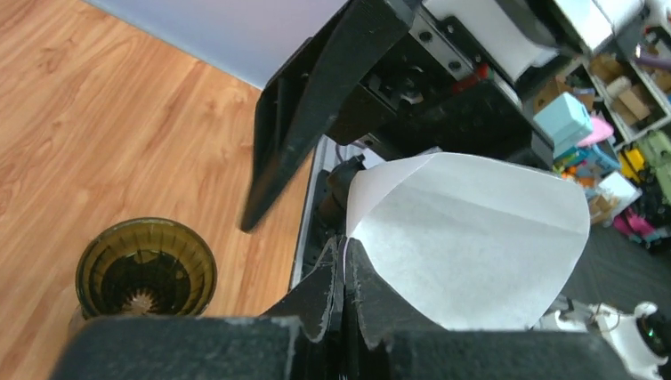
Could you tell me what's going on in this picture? A dark gripper holds a piece of white paper near a wood-grain table with an amber ribbed vessel on it, with more robot hardware and cluttered shelves in the background.
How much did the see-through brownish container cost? Can't tell from the photo.
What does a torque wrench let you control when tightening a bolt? How much torque is applied.
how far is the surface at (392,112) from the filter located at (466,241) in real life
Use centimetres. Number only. 8.2
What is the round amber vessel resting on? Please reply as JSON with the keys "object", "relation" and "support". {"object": "round amber vessel", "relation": "on", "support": "wooden tabletop"}
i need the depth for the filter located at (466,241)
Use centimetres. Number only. 15.1
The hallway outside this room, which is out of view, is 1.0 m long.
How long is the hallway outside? 1.0 m
